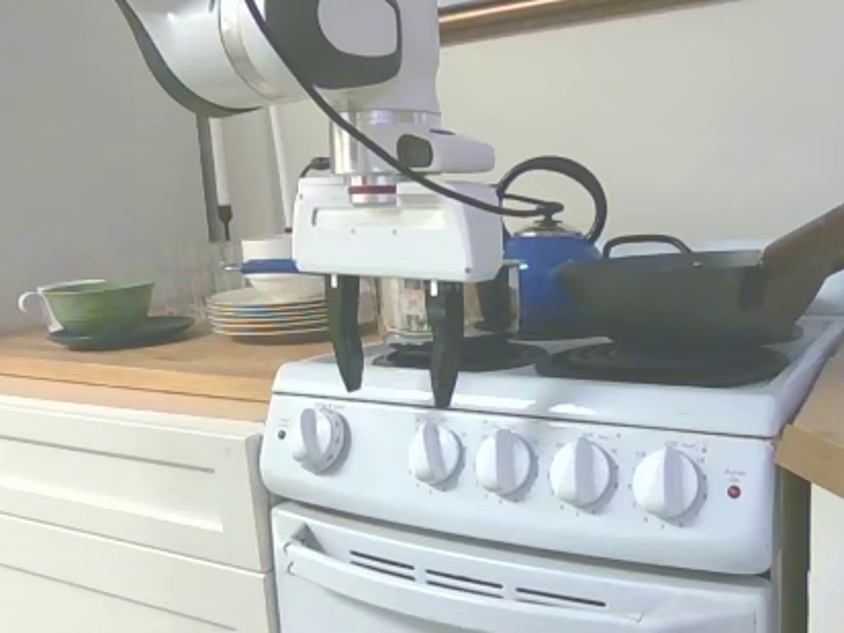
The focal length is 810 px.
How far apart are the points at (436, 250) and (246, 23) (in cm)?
19.5
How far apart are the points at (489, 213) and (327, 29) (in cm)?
16.4
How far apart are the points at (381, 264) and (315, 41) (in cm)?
18.0
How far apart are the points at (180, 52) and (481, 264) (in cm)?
25.0
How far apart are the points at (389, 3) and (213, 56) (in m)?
0.122
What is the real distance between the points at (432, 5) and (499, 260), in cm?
19.9
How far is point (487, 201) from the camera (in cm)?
58.8
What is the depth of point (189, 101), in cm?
58.6
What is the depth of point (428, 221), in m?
0.599
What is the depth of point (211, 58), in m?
0.539
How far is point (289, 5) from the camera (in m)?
0.500
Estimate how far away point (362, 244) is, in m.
0.637
